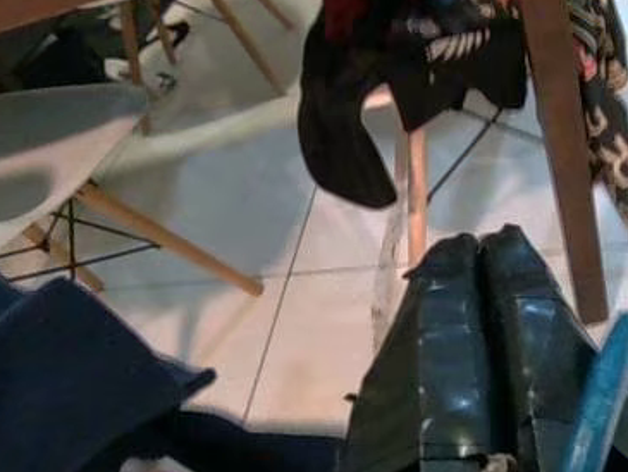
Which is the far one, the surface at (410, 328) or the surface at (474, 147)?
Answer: the surface at (474, 147)
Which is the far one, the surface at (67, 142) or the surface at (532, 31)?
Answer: the surface at (67, 142)
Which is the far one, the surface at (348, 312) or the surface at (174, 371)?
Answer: the surface at (348, 312)
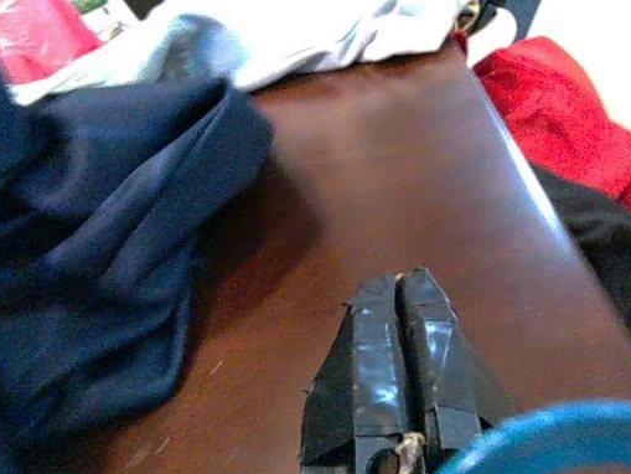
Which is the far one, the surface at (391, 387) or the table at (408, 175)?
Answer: the table at (408, 175)
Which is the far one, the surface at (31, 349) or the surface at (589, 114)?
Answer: the surface at (589, 114)
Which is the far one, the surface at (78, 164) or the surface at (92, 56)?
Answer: the surface at (92, 56)
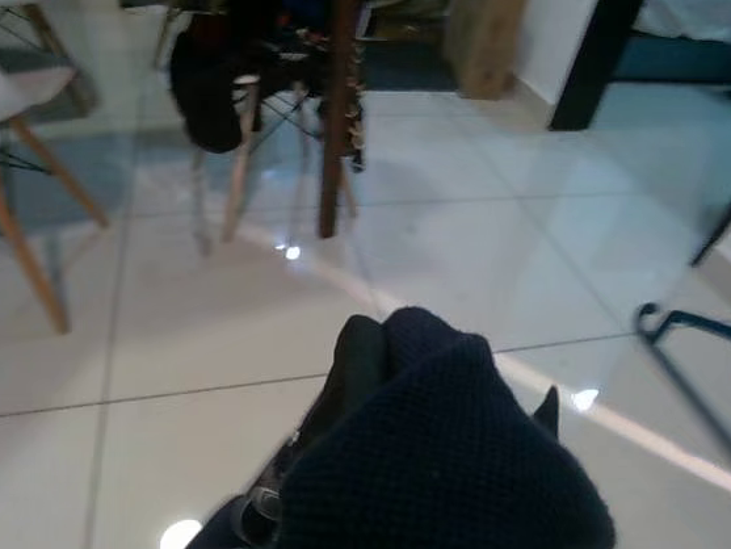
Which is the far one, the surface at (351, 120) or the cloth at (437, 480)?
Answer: the surface at (351, 120)
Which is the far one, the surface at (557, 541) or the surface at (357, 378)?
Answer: the surface at (357, 378)
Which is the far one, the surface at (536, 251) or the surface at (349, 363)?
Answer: the surface at (536, 251)
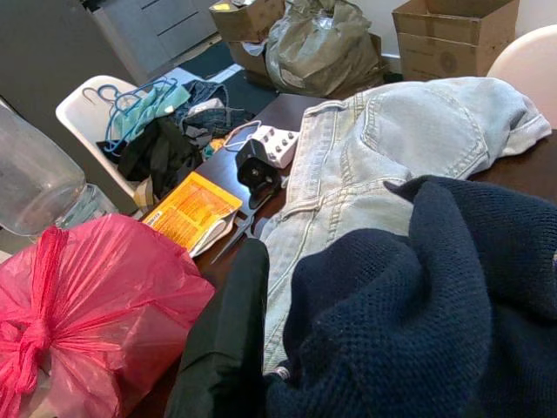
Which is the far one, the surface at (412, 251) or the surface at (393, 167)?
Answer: the surface at (393, 167)
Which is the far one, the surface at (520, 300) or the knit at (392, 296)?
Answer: the surface at (520, 300)
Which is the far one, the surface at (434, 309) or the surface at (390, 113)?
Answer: the surface at (390, 113)
